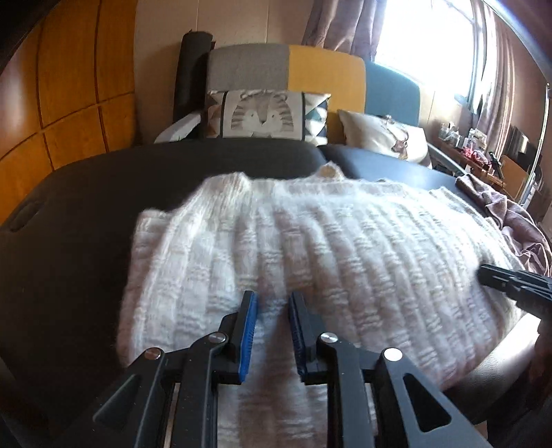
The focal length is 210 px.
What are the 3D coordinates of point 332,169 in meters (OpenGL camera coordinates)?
(0.076, 0.086, -0.248)

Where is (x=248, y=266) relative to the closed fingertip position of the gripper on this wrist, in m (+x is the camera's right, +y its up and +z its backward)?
(-0.015, 0.016, -0.006)

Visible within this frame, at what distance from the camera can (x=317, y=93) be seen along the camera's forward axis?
0.765 meters

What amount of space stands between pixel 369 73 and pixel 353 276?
1.118m

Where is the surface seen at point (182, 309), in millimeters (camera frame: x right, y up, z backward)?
(-52, -41, -110)

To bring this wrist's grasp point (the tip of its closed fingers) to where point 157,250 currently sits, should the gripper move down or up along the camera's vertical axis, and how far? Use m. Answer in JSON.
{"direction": "up", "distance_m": 0.026}

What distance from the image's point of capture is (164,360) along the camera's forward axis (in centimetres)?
6.2

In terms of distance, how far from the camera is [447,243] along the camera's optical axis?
14.6 centimetres

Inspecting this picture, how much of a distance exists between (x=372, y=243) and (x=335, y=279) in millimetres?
46

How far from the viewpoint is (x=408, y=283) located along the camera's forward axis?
116 mm

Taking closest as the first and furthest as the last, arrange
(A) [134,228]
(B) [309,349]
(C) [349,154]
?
(B) [309,349]
(A) [134,228]
(C) [349,154]

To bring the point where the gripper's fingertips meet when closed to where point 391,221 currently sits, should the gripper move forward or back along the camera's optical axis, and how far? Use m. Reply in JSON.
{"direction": "forward", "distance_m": 0.036}

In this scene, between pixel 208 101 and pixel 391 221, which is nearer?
pixel 391 221

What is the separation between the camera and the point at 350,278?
0.121 meters

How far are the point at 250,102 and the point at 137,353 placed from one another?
894mm

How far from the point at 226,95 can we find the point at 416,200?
84.3 cm

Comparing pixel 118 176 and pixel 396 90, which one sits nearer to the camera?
pixel 118 176

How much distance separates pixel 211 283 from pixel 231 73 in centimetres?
100.7

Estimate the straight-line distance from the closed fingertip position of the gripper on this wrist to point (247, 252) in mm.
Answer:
33

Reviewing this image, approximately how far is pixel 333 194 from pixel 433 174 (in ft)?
1.513

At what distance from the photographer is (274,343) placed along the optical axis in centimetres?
10.2

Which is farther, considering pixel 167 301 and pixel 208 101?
pixel 208 101

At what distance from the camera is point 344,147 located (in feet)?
1.503

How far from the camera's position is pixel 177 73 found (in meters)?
0.757

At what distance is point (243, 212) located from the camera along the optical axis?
0.181 m

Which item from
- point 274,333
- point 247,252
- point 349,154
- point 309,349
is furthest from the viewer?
point 349,154

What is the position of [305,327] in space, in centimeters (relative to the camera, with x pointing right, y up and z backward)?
(1.5, -3.9, -8.6)
